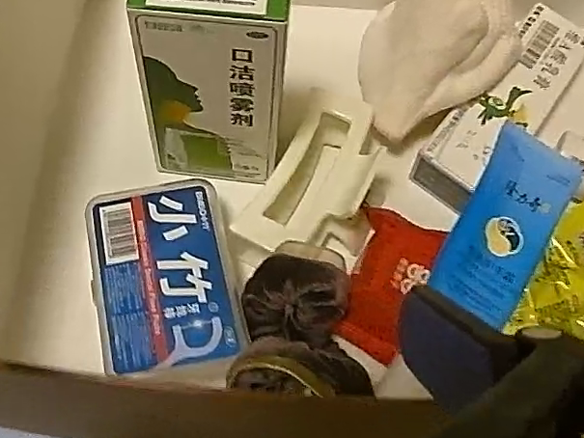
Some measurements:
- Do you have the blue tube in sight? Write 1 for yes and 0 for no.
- 1
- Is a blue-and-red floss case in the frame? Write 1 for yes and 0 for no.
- 1
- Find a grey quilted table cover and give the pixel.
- grey quilted table cover not visible
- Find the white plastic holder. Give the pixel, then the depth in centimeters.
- (308, 184), 30.8 centimeters
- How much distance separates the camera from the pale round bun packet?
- pale round bun packet not visible
